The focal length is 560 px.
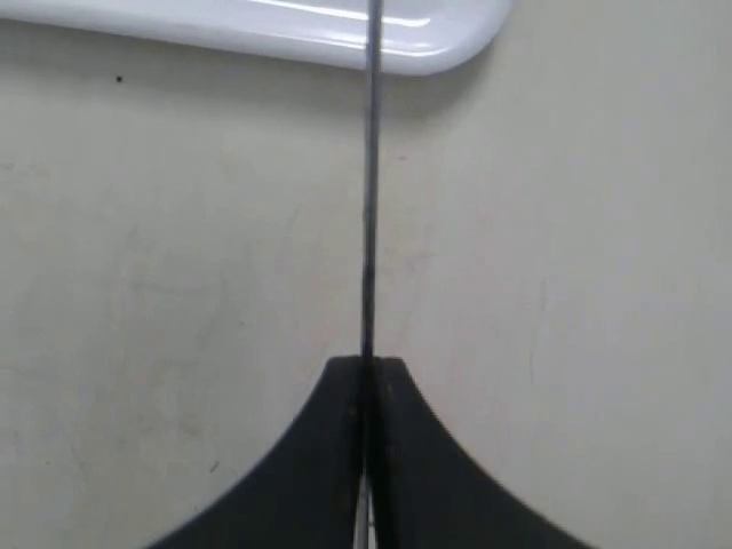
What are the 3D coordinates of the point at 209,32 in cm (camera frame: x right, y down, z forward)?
(-4.6, -6.4, 16.9)

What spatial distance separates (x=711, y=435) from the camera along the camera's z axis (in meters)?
0.220

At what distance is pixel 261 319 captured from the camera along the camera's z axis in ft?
0.632

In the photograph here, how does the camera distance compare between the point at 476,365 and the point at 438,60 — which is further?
the point at 476,365

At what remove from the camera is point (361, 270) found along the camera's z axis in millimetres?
193

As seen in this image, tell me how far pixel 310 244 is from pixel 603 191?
104 mm

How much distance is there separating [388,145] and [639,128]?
8.8 centimetres

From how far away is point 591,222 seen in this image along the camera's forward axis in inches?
7.89

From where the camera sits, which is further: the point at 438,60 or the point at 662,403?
the point at 662,403

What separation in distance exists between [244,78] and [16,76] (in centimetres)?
6.8

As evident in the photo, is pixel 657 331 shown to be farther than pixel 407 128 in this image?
Yes

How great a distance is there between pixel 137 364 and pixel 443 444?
13.9cm

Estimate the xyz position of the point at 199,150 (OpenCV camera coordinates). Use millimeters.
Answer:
(-53, -32, 182)

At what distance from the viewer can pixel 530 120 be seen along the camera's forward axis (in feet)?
0.631

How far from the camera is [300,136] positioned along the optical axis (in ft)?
0.605

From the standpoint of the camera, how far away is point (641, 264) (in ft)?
0.672

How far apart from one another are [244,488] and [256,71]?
141 millimetres

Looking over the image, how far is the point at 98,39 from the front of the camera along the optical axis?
173mm

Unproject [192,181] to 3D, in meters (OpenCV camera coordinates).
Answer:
(-0.055, -0.022, 0.183)

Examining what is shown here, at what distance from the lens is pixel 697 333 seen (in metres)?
0.212
